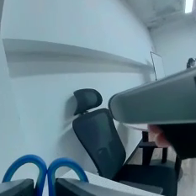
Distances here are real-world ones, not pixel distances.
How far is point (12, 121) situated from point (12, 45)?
1.312ft

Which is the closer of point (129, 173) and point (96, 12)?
point (129, 173)

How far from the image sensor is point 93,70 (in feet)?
4.270

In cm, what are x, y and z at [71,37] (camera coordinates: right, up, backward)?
(-15.2, 41.3, -83.2)

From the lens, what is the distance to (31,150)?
0.621 metres

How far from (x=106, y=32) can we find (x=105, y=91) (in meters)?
0.614

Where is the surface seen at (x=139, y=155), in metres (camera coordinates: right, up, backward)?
(0.671, -0.834, -1.914)

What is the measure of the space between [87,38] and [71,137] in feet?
2.583

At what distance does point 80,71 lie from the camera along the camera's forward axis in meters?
1.107

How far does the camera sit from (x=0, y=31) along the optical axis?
393 mm

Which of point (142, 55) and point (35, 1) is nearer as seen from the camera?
point (35, 1)

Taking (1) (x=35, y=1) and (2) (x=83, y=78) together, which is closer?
(1) (x=35, y=1)

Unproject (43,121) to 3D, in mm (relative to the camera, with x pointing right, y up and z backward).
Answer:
(-331, -144, -723)

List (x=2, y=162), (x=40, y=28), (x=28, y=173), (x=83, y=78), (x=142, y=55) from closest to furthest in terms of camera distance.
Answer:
(x=2, y=162) → (x=28, y=173) → (x=40, y=28) → (x=83, y=78) → (x=142, y=55)

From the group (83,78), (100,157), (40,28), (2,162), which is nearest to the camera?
(2,162)

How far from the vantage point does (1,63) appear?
0.391 m

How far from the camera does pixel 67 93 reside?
939 mm

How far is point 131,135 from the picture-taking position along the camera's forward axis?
188.3 centimetres

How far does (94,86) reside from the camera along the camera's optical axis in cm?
126.7

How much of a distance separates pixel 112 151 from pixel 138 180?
0.303 metres

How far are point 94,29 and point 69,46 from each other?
0.429 meters

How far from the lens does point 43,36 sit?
24.46 inches

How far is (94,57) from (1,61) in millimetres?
997
